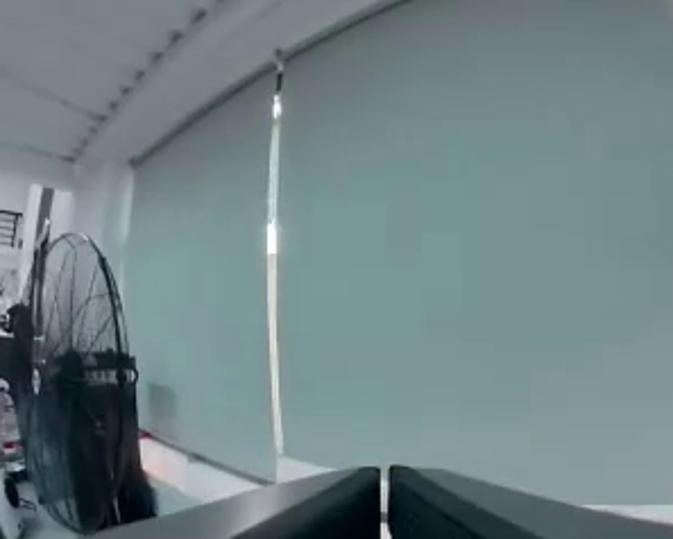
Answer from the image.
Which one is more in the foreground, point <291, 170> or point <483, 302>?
point <483, 302>

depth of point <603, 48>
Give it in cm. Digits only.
98

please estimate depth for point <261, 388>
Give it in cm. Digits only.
181

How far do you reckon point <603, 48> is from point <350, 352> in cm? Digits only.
166

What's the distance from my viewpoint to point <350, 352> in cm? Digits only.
150

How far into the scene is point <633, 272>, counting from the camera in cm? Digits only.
88

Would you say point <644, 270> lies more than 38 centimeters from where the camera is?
Yep.

